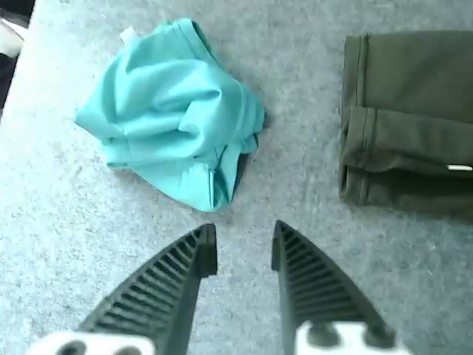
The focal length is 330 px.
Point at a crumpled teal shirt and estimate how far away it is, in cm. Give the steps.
Pixel: (169, 112)
Edge pixels: (109, 65), (240, 155)
Size in pixels = sqrt((240 - 109)^2 + (155 - 65)^2) = 159 px
Actual size ≈ 13.4 cm
Distance = focal length * actual size / size in pixels = 330 * 13.4 / 159 = 27.8 cm
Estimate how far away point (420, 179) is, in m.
0.262
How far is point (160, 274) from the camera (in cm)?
10.2
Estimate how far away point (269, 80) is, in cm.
32.4
